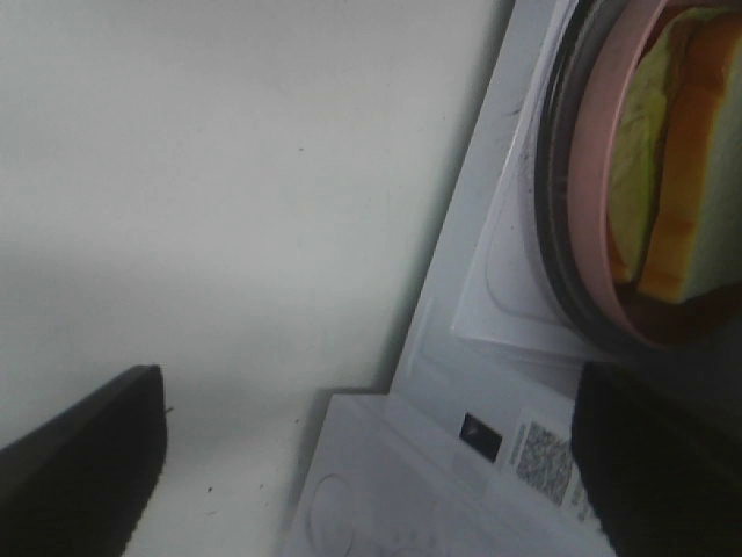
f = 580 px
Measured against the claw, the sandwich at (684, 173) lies right.
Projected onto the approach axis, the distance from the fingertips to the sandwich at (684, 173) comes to 6.8in.
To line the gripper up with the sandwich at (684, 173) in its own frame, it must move 0.4in up.
